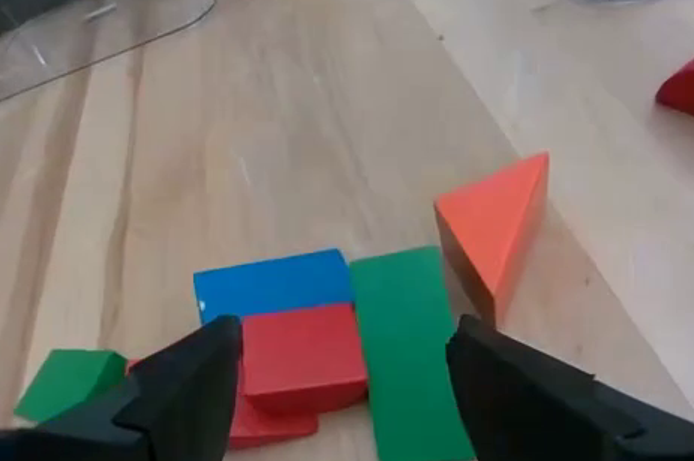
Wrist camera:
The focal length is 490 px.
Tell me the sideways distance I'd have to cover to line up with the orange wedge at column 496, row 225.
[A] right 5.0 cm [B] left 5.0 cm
A
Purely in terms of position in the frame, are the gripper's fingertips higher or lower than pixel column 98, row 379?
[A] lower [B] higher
B
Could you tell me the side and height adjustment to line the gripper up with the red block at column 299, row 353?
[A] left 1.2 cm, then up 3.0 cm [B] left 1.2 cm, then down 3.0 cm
B
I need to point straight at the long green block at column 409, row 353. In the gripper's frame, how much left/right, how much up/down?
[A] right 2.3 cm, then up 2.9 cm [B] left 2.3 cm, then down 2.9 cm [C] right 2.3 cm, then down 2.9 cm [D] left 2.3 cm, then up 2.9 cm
C
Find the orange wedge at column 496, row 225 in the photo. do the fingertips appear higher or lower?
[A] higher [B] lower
B
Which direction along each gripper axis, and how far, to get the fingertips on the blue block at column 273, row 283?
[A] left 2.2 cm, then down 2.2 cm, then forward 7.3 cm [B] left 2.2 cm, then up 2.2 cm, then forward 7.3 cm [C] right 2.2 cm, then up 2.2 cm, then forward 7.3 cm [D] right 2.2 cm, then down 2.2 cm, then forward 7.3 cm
A
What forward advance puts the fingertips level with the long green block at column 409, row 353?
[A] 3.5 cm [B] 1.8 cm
A
